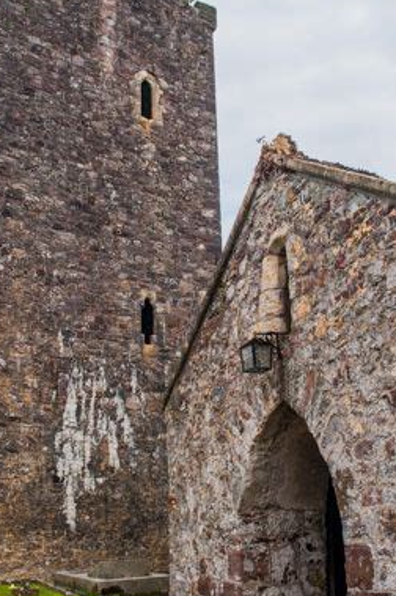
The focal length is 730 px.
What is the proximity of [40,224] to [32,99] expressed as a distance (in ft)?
8.18

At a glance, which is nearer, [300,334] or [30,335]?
[300,334]

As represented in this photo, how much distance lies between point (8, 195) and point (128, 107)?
3465 mm

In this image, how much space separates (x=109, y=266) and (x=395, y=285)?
904cm

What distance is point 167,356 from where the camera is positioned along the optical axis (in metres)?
13.8

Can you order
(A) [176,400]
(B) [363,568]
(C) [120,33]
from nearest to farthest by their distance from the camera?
1. (B) [363,568]
2. (A) [176,400]
3. (C) [120,33]

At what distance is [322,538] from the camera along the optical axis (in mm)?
6821

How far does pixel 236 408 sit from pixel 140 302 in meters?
7.10

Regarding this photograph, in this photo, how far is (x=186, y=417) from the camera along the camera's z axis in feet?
26.4

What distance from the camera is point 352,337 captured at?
5.49 m

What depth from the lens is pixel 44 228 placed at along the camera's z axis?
1299cm

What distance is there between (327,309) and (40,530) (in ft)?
25.0

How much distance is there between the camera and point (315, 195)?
6220 millimetres

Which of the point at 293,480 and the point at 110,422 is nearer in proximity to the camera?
the point at 293,480

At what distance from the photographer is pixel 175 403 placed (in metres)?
8.34

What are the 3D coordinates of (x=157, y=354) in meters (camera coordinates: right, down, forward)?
(-0.76, 1.07, 13.73)

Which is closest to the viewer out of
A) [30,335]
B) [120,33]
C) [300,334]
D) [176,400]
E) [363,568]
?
[363,568]

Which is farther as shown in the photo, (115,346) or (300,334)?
(115,346)

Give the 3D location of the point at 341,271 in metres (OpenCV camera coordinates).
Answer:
(1.12, -0.21, 5.71)

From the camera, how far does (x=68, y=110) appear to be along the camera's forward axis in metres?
14.0

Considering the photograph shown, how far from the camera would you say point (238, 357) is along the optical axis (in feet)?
23.1

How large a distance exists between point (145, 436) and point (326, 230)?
26.3 feet

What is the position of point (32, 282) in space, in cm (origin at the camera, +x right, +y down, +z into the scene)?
(-287, -27, 1263)
